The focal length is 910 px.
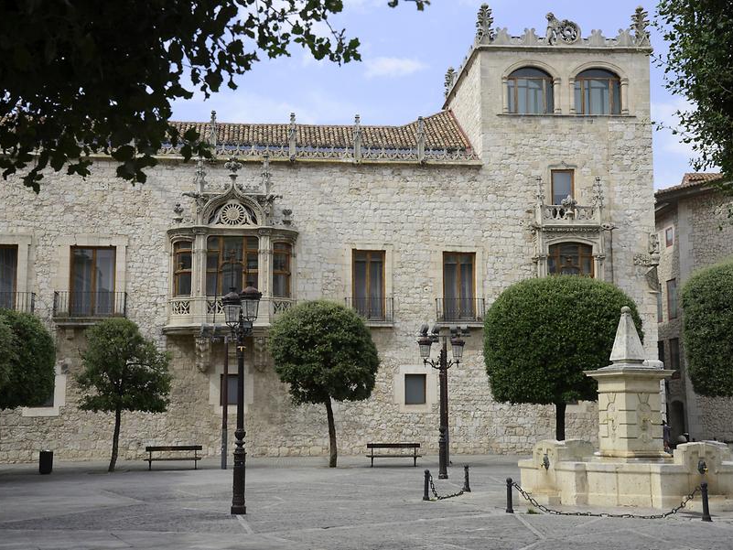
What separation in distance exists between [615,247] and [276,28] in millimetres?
27154

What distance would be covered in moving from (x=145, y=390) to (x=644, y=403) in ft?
49.6

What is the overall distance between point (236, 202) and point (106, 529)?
1827 centimetres

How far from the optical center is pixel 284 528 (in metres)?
13.2

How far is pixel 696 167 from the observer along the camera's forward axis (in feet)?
41.9

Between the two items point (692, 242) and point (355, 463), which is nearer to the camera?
point (355, 463)

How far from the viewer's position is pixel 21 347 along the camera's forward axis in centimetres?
2515

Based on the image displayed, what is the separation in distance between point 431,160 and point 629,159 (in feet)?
23.5

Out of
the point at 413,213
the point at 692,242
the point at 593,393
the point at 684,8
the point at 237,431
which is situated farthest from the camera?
the point at 692,242

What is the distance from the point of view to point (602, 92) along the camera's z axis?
33.1 metres

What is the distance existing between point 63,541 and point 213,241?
19128 mm

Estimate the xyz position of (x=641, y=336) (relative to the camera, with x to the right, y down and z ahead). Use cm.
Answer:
(839, 187, 2783)

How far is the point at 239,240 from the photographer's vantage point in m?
30.5

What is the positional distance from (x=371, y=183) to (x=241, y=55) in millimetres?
25854

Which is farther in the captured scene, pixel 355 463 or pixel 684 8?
pixel 355 463

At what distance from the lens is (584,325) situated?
26469 mm

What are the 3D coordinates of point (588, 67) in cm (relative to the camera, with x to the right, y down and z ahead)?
(802, -749, 3285)

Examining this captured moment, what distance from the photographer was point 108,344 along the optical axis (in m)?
25.9

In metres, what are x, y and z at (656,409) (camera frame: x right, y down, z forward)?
(5.21, 2.41, 16.34)

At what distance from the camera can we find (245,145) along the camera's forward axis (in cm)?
3231

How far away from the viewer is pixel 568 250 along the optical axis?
31932 millimetres

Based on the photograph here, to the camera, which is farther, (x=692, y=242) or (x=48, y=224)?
(x=692, y=242)

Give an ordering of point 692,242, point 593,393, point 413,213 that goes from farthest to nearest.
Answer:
point 692,242 → point 413,213 → point 593,393
